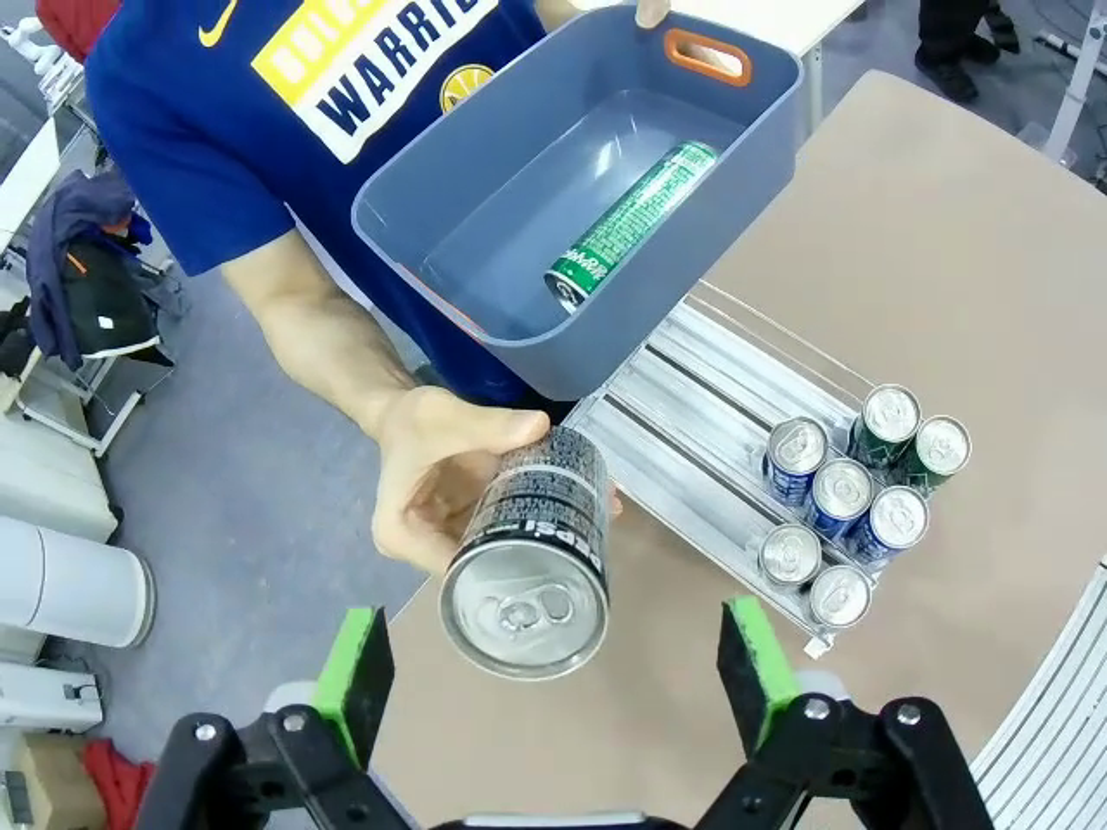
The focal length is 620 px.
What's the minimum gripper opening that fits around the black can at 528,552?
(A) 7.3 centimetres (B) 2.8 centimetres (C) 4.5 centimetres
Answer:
(C)
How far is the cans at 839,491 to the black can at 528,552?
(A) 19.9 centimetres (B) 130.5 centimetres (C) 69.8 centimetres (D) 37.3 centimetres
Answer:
(D)
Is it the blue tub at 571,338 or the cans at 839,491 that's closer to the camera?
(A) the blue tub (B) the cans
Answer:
(A)
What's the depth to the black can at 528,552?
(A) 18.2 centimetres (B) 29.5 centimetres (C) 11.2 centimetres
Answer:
(A)
